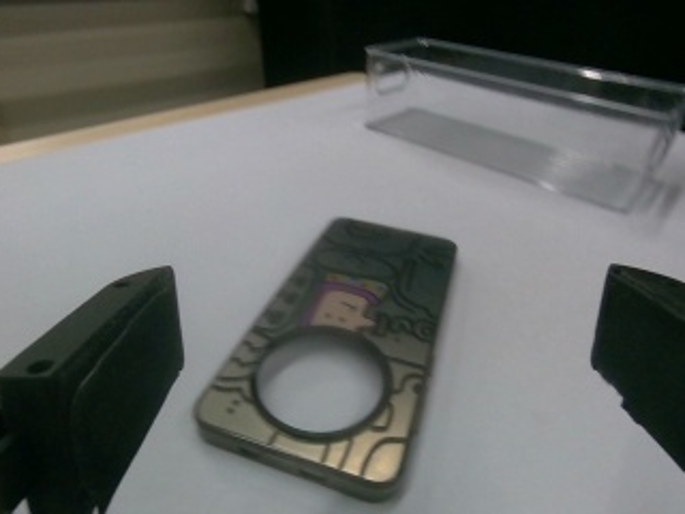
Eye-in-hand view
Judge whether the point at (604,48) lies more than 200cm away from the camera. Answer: no
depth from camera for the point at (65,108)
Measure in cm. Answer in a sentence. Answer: The depth of the point at (65,108) is 138.2cm.
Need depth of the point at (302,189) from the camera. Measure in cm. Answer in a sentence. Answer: The point at (302,189) sits 34.8cm from the camera.
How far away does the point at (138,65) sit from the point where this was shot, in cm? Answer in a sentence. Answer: The z-distance from the camera to the point at (138,65) is 150.4cm.
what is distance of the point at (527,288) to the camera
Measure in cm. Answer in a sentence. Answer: The scene depth at the point at (527,288) is 26.1cm.
